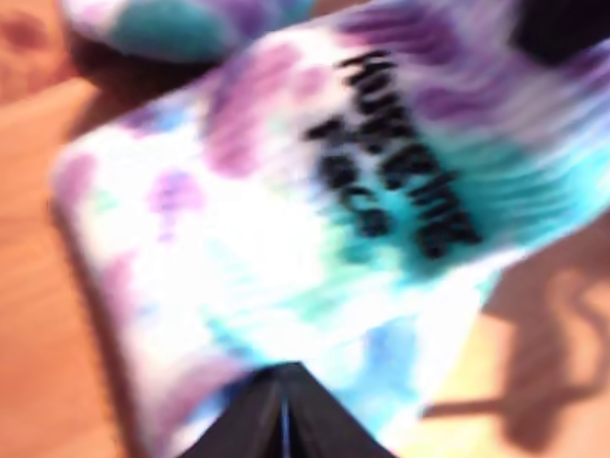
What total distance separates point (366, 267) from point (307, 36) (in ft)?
0.18

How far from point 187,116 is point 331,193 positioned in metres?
0.04

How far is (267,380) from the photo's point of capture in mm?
119

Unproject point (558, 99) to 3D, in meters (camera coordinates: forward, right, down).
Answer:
(0.132, 0.050, -0.026)

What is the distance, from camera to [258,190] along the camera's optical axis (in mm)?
147

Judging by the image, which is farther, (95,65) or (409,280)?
(95,65)

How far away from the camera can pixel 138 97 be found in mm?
184

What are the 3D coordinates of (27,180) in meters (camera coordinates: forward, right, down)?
(0.167, -0.074, -0.013)

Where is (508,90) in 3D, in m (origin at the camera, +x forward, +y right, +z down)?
(0.136, 0.042, -0.029)

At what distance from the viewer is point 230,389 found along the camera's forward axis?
0.12 m

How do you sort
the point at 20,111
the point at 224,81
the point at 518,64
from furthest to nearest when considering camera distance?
the point at 20,111
the point at 224,81
the point at 518,64

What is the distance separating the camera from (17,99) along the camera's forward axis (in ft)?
0.59

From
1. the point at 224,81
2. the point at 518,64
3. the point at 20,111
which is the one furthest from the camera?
the point at 20,111

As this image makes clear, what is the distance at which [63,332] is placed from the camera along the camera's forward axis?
5.86 inches

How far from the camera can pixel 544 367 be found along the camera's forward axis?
158 millimetres

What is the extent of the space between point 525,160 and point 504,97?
0.55 inches

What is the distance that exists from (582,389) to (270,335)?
0.08 m

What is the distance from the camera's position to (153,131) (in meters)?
0.15

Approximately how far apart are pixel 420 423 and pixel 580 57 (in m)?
0.09

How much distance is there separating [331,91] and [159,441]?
0.273ft

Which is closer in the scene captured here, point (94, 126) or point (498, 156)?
point (498, 156)

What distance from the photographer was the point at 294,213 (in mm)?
144

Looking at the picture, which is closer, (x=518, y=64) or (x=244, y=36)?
(x=518, y=64)
